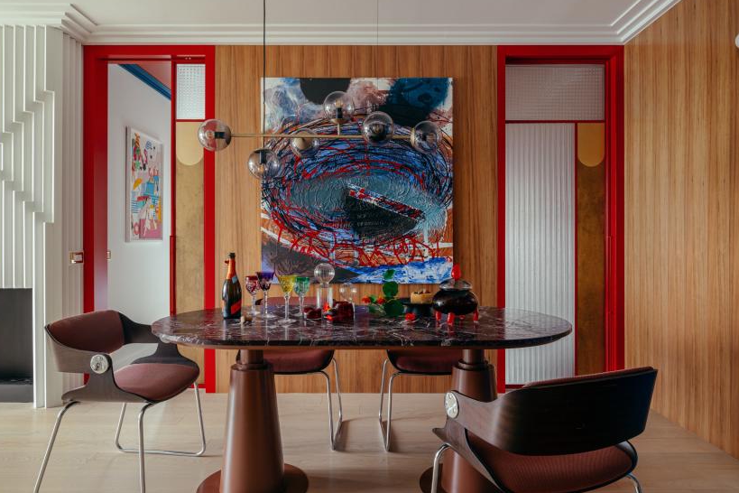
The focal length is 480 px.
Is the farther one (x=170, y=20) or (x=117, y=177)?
(x=117, y=177)

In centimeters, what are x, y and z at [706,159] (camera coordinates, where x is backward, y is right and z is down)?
(-281, 194, -50)

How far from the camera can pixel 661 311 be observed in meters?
3.24

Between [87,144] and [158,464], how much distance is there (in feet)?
8.19

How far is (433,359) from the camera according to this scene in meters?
2.77

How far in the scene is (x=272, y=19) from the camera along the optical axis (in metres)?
3.49

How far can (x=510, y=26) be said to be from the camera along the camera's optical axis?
362 centimetres

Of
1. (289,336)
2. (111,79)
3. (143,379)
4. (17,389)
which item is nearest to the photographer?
(289,336)

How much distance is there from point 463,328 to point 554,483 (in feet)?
2.53

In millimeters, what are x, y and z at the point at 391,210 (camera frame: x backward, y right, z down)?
(-3636, 161, -267)

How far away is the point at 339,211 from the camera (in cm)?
363

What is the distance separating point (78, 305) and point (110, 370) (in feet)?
6.23

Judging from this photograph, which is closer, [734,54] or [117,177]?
[734,54]

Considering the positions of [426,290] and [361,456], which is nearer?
[361,456]

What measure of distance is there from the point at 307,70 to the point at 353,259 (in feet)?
4.88

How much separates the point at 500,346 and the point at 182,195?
2963 mm

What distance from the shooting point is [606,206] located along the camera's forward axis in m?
3.83

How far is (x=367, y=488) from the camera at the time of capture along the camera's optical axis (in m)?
2.30

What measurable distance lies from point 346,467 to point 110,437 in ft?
4.81

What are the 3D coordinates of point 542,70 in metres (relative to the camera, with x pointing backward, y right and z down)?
(-3.84, 1.37, -1.39)

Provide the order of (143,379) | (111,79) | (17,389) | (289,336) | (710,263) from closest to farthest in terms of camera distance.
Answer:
1. (289,336)
2. (143,379)
3. (710,263)
4. (17,389)
5. (111,79)

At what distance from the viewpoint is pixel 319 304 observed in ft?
8.19

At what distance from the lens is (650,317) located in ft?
11.1
